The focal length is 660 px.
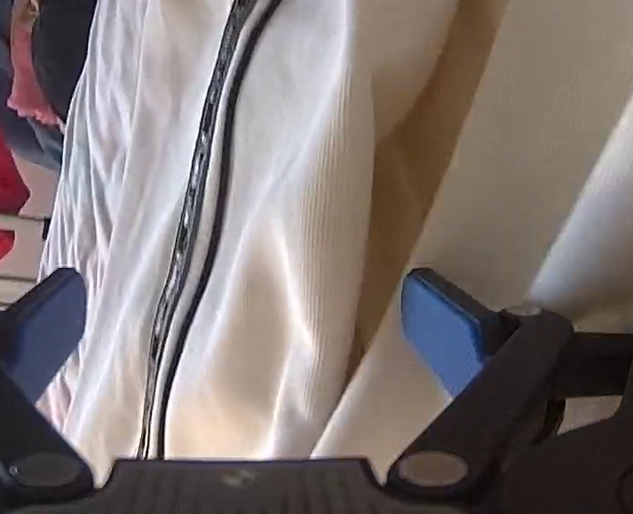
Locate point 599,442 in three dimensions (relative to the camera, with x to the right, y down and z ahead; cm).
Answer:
(3.0, 2.1, 6.5)

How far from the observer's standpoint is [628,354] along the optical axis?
8.7 centimetres

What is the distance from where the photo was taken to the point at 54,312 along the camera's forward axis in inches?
4.48

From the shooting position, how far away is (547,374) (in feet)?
0.266

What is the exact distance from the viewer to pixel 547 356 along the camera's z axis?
0.276ft

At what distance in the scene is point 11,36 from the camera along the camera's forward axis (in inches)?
46.05

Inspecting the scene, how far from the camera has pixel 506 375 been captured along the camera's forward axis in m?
0.081

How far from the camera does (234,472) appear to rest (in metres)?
0.064

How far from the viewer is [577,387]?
0.087 m

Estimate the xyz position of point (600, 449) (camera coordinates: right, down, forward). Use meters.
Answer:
(0.030, 0.021, 0.064)

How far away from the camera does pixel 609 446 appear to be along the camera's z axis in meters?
0.064
